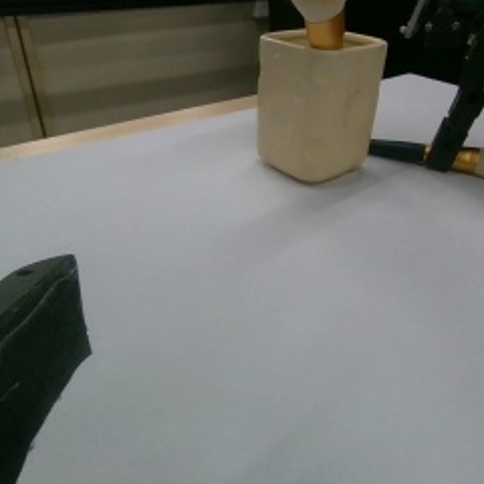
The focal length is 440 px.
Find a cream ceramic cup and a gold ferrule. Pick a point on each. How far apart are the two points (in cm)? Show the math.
Cream ceramic cup: pixel (319, 85), depth ≈ 32.1 cm
Gold ferrule: pixel (325, 33), depth ≈ 30.1 cm
Gap in the image plane ≈ 2.9 cm
Depth gap = 32.1 - 30.1 = 2.0 cm
Distance = sqrt(gap in the image plane^2 + depth gap^2) = sqrt(2.9^2 + 2.0^2) = 3.5 cm
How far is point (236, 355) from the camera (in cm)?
21.8
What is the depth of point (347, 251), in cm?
29.5
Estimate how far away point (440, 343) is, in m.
0.23
